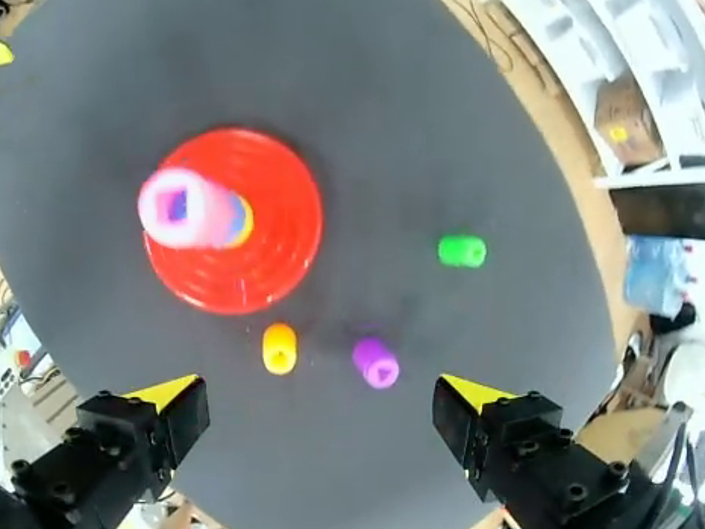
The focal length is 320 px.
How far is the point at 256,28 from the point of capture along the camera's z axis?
0.27m

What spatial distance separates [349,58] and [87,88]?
0.30 meters

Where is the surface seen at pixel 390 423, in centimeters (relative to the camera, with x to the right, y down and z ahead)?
(4.7, 18.7, 34.4)

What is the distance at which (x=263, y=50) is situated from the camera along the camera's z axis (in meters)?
0.27

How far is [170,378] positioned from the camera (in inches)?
11.24

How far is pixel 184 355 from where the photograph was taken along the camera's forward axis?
0.29m

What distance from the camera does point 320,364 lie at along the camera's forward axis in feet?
1.04

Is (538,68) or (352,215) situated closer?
(352,215)

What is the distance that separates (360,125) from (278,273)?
16.8 centimetres

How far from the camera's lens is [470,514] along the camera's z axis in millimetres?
403

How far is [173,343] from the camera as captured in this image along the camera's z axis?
283 millimetres

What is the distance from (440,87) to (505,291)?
9.98 inches

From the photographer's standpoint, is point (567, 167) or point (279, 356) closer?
point (279, 356)

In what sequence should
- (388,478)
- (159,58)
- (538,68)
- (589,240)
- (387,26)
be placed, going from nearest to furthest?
(159,58), (387,26), (388,478), (589,240), (538,68)

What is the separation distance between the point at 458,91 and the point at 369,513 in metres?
0.56

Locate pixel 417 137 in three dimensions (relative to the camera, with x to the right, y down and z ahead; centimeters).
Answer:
(7.0, -13.5, 31.8)

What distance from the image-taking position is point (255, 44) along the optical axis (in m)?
0.27

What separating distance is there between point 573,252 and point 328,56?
0.41 meters

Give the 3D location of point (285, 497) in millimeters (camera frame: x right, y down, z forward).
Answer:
(-81, 301, 326)

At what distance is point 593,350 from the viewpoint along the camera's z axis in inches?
16.65

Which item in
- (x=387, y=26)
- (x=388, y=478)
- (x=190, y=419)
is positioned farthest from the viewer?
(x=388, y=478)

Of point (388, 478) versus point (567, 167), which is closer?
point (388, 478)

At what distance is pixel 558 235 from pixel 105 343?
57.7cm
